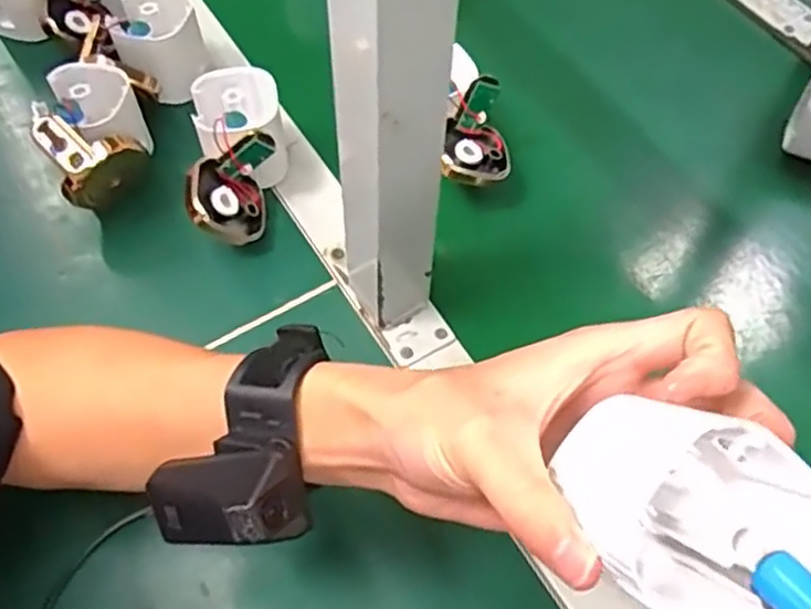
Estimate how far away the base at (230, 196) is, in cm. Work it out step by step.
Endpoints: (242, 137), (241, 247)
Physical span ≈ 6.9 cm
Span in the image = √((242 - 241)² + (247 - 137)²) = 110 px
Focal length ≈ 750 px
Depth = focal length × physical span / span in the image = 750 × 6.9 / 110 = 47.0 cm
